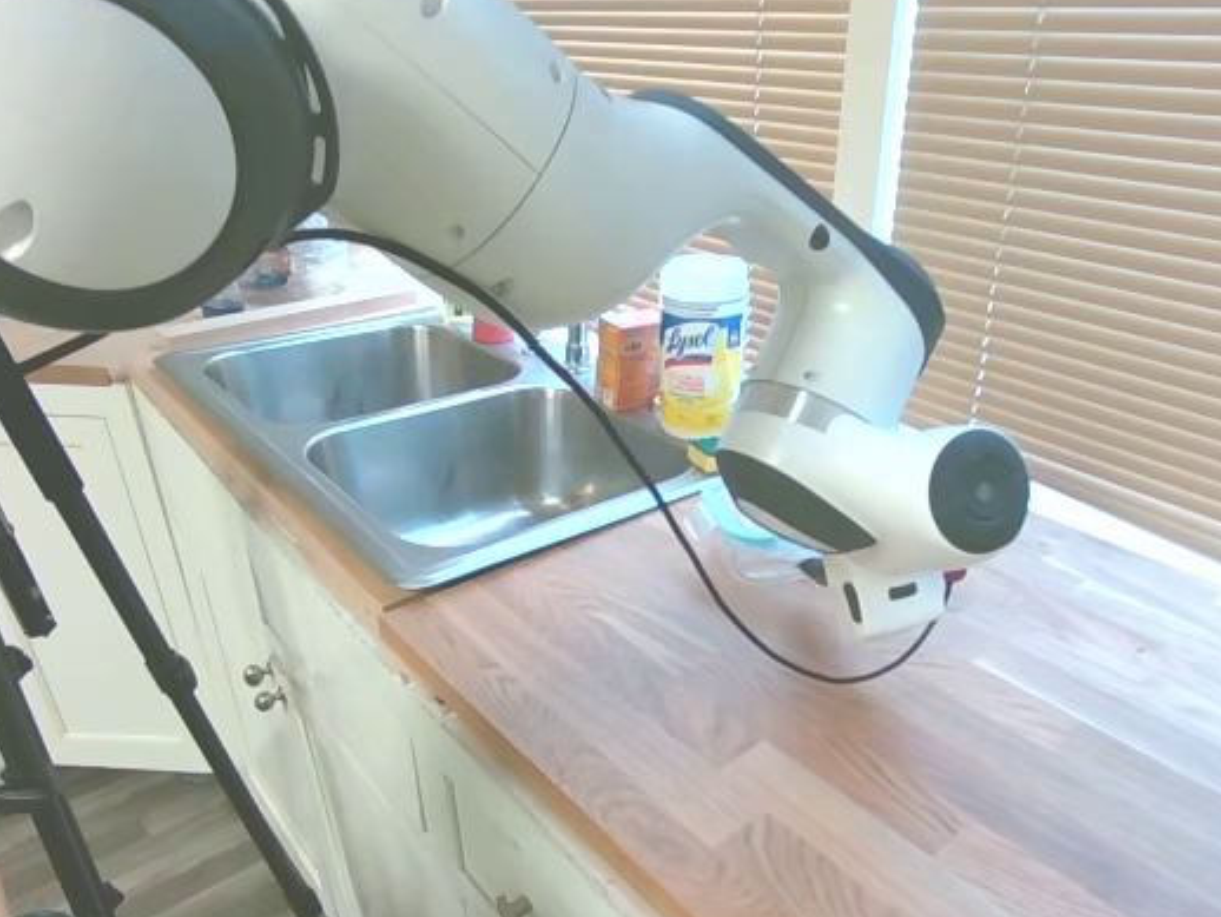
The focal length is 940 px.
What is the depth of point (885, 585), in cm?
64.7
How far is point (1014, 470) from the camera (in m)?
0.512
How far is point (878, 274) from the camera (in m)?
0.534
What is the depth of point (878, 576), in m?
0.644
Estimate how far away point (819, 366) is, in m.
0.535
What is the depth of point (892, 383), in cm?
54.5
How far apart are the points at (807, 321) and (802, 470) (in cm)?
8.9
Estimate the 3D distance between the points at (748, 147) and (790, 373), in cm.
13.4
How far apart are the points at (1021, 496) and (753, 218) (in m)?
0.209
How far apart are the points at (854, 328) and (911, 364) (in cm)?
4.5
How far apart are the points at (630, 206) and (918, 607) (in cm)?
38.1
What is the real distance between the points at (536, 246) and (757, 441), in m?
0.210
